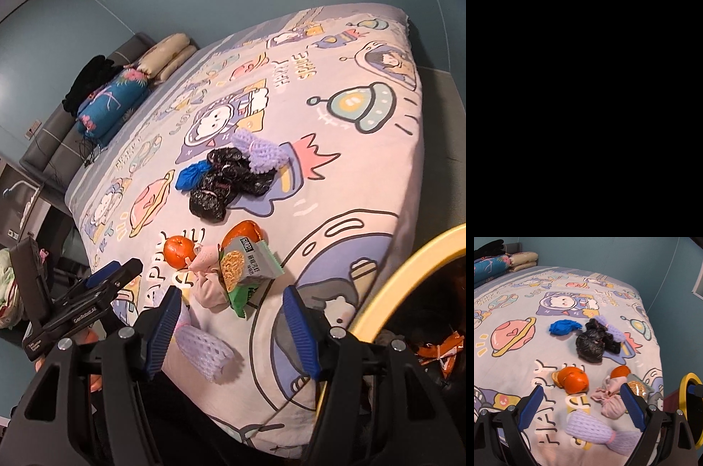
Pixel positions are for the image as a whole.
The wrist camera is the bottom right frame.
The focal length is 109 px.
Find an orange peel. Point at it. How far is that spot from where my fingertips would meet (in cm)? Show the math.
Where the fingertips would meet: pixel (581, 385), depth: about 13.1 cm
Orange peel: pixel (574, 381), depth: about 18.5 cm
Ahead = object depth - fingertip depth = 18.5 - 13.1 = 5.4 cm
Right of the fingertips: about -1.2 cm
Down from the fingertips: about 0.8 cm
Distance = sqrt(ahead^2 + right^2 + down^2) = sqrt(5.4^2 + (-1.2)^2 + 0.8^2) = 5.6 cm
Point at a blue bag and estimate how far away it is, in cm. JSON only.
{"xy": [562, 327], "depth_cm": 27.3}
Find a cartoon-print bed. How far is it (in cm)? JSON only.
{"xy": [493, 360], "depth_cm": 20.3}
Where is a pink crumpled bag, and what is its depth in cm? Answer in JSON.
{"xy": [610, 401], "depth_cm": 17.8}
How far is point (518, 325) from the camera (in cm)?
29.6
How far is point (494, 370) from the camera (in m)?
0.188
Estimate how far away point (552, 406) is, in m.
0.176
